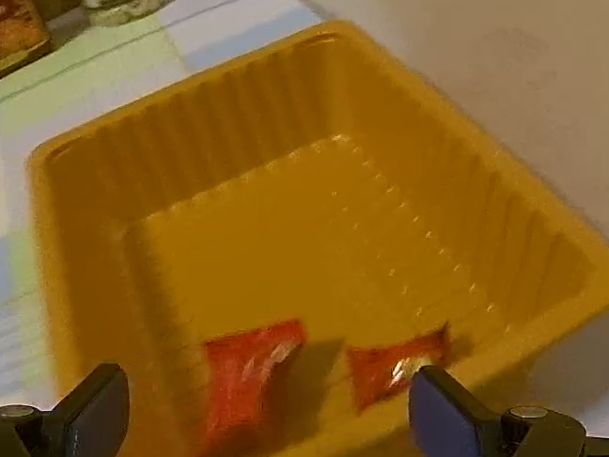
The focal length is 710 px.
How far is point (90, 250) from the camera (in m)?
0.38
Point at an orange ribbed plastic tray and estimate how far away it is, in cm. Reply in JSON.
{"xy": [304, 177], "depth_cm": 42.9}
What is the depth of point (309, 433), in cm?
29.1
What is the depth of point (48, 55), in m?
0.68
